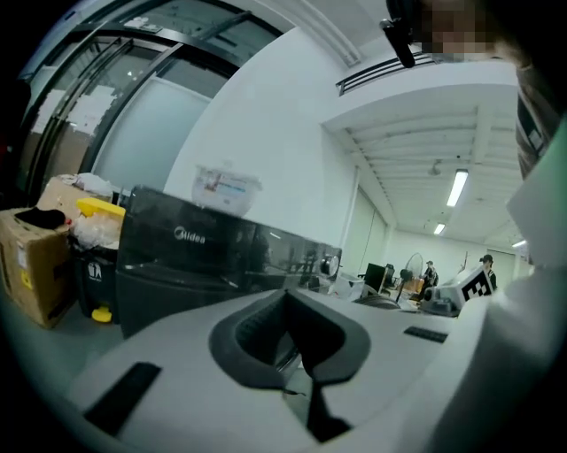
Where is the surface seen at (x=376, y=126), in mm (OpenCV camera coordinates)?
(1291, -1390, 1372)

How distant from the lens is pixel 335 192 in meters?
1.840

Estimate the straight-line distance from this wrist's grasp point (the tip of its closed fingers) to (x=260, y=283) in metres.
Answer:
0.153

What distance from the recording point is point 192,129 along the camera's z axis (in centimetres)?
75.8

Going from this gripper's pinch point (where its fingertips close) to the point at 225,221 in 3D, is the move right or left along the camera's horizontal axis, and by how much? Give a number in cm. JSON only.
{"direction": "left", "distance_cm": 10.0}

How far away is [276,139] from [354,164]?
1674mm

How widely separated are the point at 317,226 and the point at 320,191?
1.494ft

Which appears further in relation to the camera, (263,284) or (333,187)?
(333,187)

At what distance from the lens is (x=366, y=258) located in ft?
11.112

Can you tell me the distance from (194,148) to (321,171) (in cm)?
139.4

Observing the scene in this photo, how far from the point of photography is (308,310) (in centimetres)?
7.4

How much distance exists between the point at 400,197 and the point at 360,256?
6.257 ft

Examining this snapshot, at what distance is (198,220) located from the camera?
17.8 cm

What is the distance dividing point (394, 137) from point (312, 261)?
2323 mm

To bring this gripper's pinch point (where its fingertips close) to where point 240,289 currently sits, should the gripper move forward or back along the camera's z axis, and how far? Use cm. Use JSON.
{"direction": "forward", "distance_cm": 11.0}

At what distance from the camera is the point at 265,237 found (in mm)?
242

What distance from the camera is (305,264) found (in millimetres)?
317

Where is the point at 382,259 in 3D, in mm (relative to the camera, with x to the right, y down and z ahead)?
(3609, 1247, 4185)

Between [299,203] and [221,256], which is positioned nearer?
[221,256]

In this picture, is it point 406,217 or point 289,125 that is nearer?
point 289,125

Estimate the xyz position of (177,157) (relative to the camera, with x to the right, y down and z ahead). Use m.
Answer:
(-0.760, -0.494, 0.745)

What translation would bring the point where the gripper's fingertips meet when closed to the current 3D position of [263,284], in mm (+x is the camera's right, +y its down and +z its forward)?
(-47, 61, 136)

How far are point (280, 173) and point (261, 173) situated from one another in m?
0.202

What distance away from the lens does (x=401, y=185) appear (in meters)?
2.354

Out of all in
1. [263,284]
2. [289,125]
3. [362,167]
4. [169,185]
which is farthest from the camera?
[362,167]

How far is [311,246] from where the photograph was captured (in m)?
0.326

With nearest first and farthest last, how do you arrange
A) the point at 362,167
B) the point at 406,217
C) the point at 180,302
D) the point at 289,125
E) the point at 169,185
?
the point at 180,302 < the point at 169,185 < the point at 289,125 < the point at 362,167 < the point at 406,217
